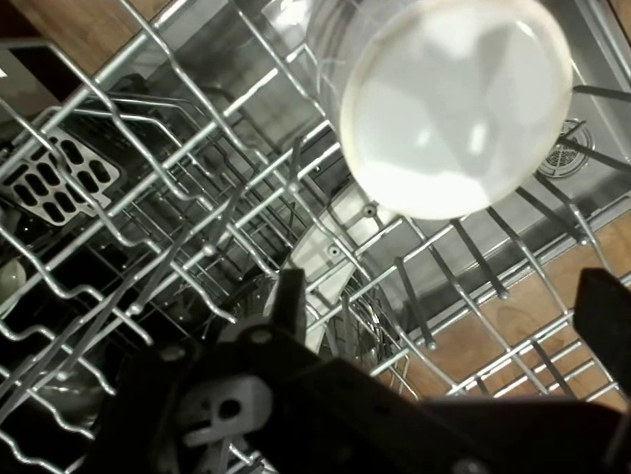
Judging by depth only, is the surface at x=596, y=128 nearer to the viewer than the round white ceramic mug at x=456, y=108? no
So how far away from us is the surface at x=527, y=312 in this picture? 97.1 cm
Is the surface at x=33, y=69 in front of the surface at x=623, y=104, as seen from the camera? no
